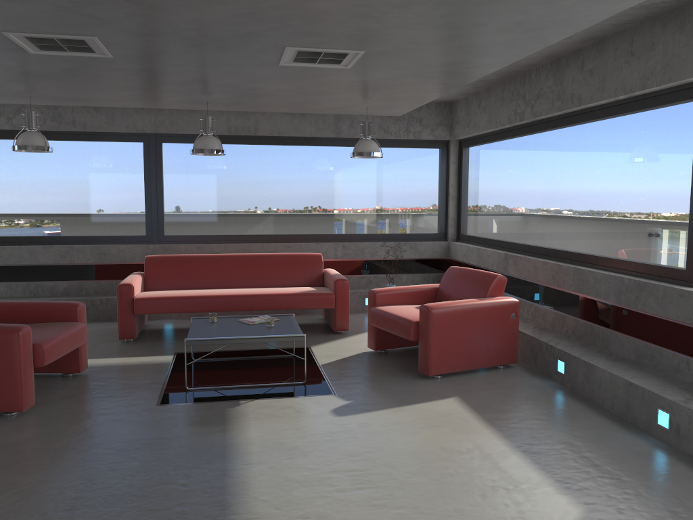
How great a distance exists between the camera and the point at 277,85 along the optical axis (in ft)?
18.2

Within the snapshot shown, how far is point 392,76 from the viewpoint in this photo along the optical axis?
510 cm

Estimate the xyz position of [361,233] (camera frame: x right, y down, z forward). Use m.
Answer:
(0.22, -0.39, 8.84)

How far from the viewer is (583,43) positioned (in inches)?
211

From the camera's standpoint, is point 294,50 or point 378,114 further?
point 378,114

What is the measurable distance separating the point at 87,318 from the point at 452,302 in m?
4.92

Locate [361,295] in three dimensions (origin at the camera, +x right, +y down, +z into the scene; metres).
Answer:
(0.20, 0.50, 8.45)

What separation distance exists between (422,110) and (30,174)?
17.8 ft

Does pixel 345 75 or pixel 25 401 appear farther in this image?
pixel 345 75

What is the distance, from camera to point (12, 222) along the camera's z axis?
7.91 m

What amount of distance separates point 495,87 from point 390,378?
3978mm

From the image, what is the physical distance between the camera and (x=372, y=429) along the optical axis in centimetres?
420

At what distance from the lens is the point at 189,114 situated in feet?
26.5

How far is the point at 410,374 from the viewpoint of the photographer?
18.1 feet

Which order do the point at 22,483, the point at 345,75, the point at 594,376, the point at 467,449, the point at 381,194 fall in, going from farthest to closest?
the point at 381,194 → the point at 345,75 → the point at 594,376 → the point at 467,449 → the point at 22,483

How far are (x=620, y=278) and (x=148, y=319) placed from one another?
5.74m

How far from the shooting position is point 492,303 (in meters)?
5.55

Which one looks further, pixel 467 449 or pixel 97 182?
pixel 97 182

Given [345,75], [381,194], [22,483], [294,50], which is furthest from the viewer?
[381,194]

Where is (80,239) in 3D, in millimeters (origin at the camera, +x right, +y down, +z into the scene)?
(-3572, -277, 8051)

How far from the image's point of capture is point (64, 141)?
7935 mm

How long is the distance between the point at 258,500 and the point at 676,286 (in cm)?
339

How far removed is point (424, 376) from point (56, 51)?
13.0ft
